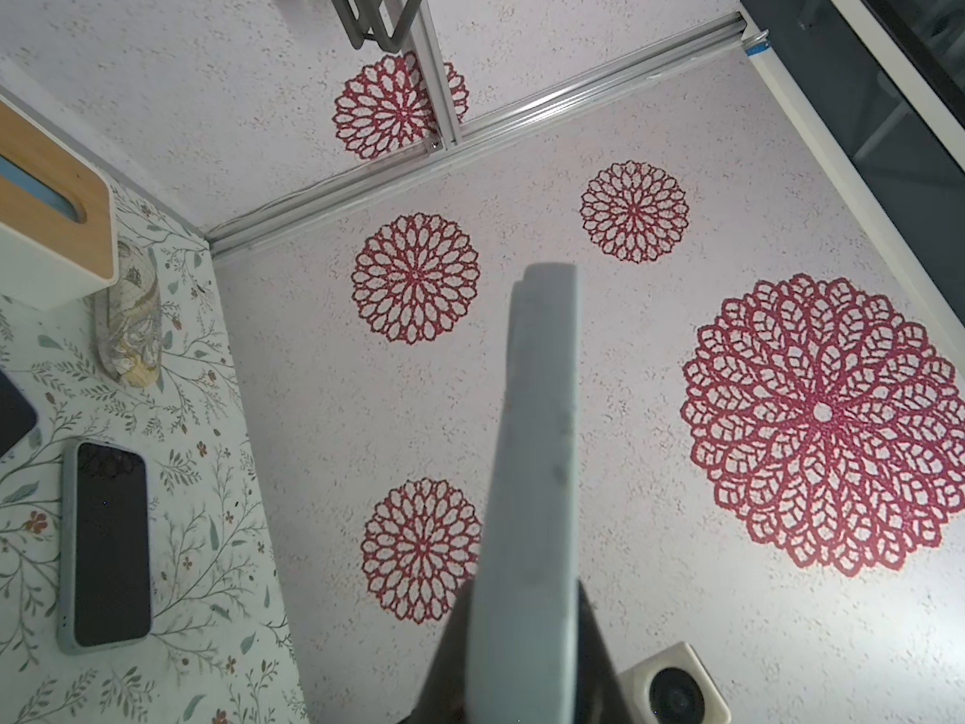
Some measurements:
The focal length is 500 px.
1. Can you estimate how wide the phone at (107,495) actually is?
About 7.2 centimeters across.
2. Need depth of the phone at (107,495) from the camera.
It's 41.8 centimeters away.
